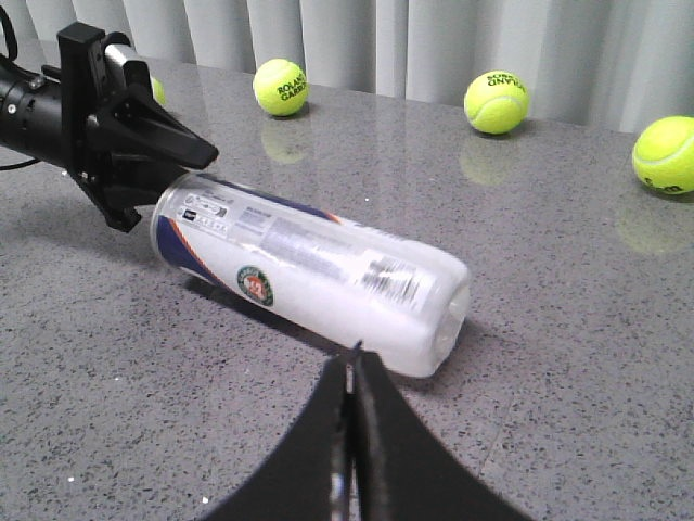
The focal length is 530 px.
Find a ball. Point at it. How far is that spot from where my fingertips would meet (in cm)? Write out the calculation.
Where the fingertips would meet: at (357, 394), depth ≈ 11.7 cm
Ball: at (497, 98), depth ≈ 57.0 cm
Ahead = object depth - fingertip depth = 57.0 - 11.7 = 45.3 cm
Right of the fingertips ≈ 16.0 cm
Down from the fingertips ≈ -19.1 cm
Straight-line distance = √(ahead² + right² + down²) = √(45.3² + 16.0² + (-19.1)²) = 51.7 cm
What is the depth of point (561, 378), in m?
0.315
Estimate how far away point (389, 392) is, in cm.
9.4
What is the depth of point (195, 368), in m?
0.333
